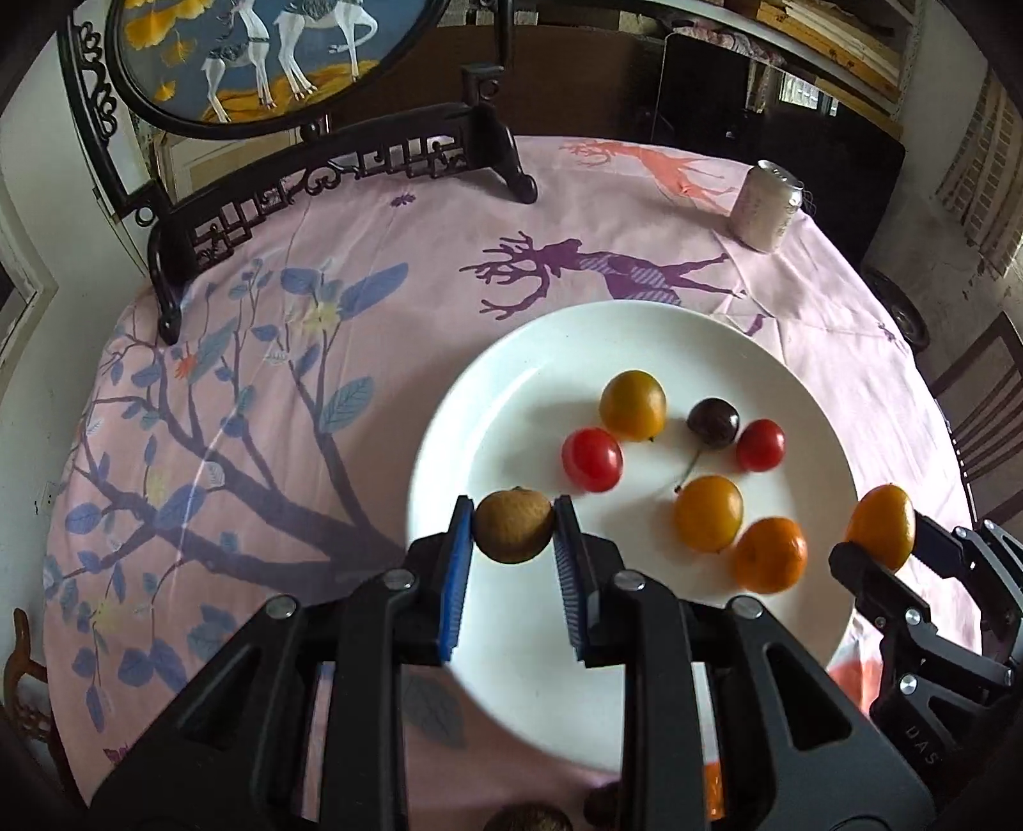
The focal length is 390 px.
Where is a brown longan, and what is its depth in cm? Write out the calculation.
Position in the image: (513, 525)
Opposite edges: (513, 488), (513, 564)
Apparent size = 564 - 488 = 76 px
Physical size ~ 2.3 cm
Depth = focal length * physical size / apparent size = 390 * 2.3 / 76 = 11.8 cm
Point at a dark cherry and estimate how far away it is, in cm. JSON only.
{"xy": [712, 421], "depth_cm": 19.3}
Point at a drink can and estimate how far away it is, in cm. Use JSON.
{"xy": [765, 206], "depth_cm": 29.0}
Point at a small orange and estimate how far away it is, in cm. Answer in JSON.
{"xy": [769, 553], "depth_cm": 14.6}
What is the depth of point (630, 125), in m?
0.80
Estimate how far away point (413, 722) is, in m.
0.14
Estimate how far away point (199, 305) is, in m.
0.27
